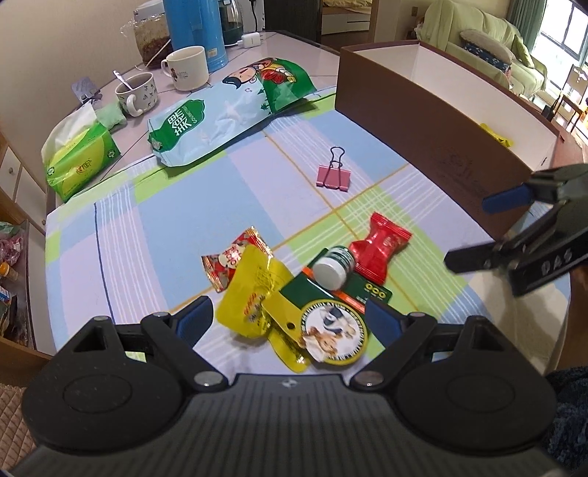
the spot at (134, 33) depth estimate (inches)	19.7
distance from the spot at (85, 270) to the spot at (327, 11) (inches)	132.7
depth order the spot at (390, 36) vs the spot at (475, 411) - farther	spot at (390, 36)
the spot at (434, 189) or the spot at (157, 307) farther away	spot at (434, 189)
the spot at (475, 411)–the spot at (434, 189) distance (inches)	14.0
proximity winner the spot at (85, 270) vs the spot at (327, 11)	spot at (85, 270)
